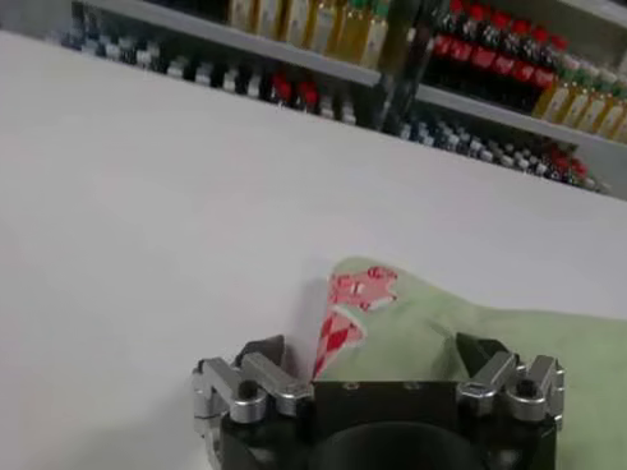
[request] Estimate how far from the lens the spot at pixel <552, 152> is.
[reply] 146.4 centimetres.
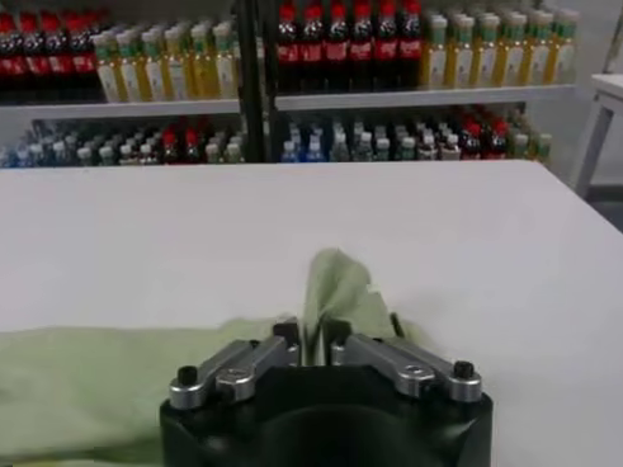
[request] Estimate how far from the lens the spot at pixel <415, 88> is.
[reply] 126.2 centimetres.
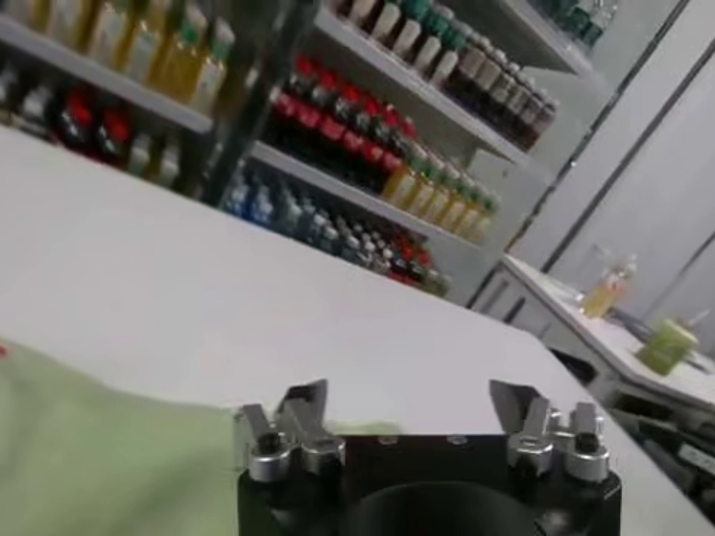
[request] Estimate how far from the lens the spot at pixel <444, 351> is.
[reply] 58.9 centimetres.
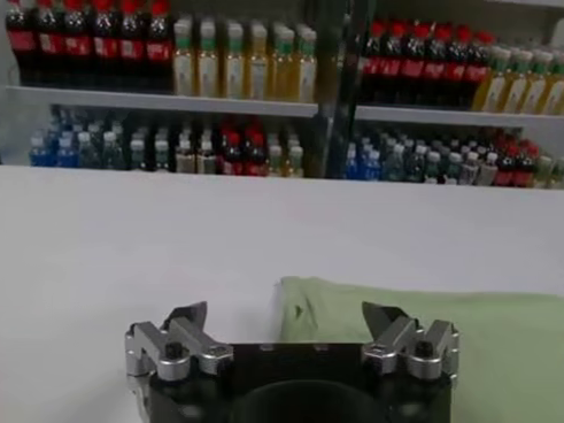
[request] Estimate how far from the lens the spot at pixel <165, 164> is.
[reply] 119.8 centimetres.
